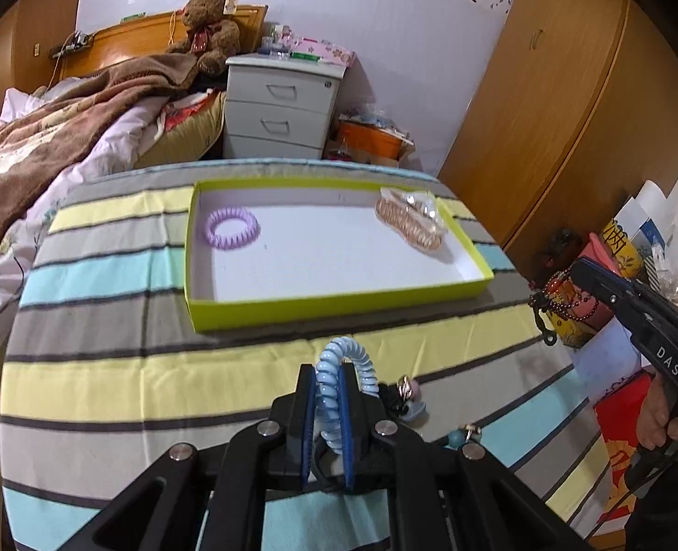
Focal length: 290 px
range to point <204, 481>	5.5 cm.
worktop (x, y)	<98, 383>
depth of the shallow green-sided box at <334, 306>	20.4 cm.
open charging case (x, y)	No open charging case in view.
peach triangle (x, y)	Not in the image.
